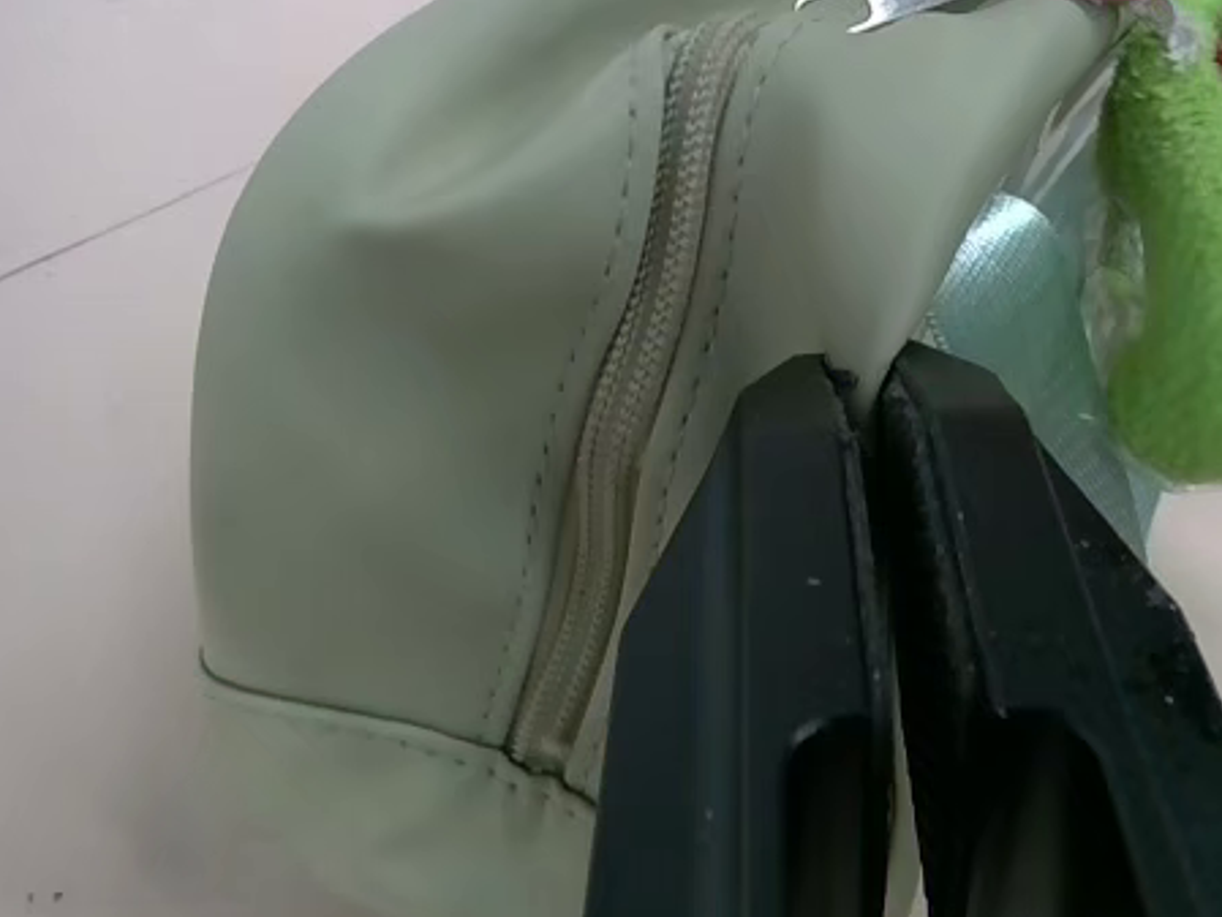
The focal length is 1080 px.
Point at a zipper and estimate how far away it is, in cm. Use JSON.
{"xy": [708, 53], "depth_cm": 10.8}
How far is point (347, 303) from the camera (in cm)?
11.4
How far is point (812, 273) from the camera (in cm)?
10.1
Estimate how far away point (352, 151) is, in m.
0.113
